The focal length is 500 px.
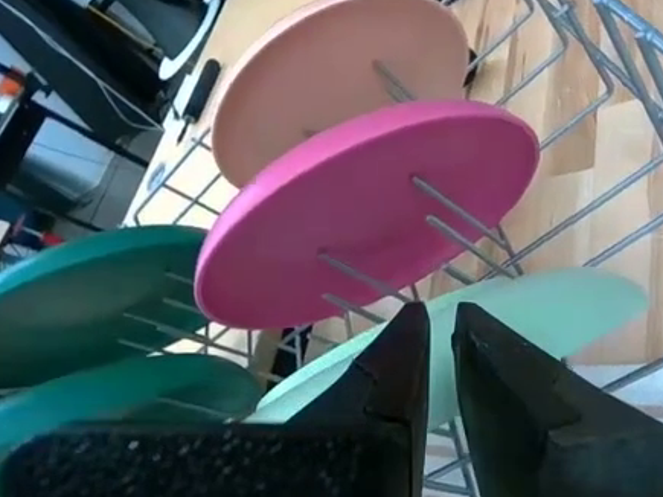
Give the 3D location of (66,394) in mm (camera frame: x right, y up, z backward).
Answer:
(-135, -75, -267)

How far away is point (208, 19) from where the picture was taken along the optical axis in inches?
75.91

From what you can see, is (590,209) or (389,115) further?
(590,209)

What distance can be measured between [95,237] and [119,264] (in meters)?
0.025

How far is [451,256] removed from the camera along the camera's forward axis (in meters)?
0.295

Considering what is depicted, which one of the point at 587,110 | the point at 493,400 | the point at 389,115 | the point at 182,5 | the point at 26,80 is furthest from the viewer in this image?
the point at 26,80

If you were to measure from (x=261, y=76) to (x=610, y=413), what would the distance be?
271 mm

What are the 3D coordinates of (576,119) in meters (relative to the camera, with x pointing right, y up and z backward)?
(0.191, 0.100, -0.364)

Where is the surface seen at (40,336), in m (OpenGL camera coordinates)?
(-0.215, -0.065, -0.389)

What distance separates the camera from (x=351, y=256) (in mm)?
256

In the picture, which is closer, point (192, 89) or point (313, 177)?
point (313, 177)

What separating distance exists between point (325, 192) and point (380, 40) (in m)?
0.137

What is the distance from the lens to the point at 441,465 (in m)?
0.322

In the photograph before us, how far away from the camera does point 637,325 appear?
0.890 ft

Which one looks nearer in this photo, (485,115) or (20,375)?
(485,115)

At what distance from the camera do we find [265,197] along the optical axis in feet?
0.632

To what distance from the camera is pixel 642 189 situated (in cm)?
30.4

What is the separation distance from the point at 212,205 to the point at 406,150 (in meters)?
0.690

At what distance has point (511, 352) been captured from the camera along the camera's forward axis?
0.077 m

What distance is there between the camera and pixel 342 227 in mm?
230

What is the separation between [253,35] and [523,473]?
1.199m

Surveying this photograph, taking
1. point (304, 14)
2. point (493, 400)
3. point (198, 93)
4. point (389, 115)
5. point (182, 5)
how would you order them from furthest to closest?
point (182, 5)
point (198, 93)
point (304, 14)
point (389, 115)
point (493, 400)

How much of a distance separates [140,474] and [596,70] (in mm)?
431
